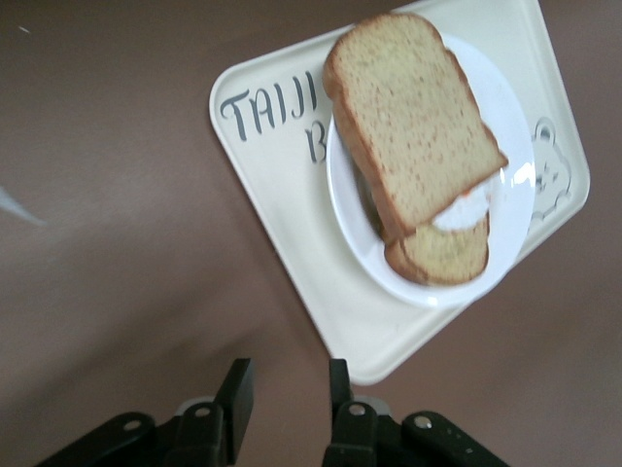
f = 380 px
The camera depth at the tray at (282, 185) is 289 mm.
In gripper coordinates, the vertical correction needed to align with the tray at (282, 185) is 91 mm up.
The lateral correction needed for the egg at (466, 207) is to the right.
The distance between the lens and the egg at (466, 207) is 318 mm.
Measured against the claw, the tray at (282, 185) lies left.
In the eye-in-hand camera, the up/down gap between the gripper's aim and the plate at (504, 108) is 165 mm up.
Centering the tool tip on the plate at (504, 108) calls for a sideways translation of 185 mm right.
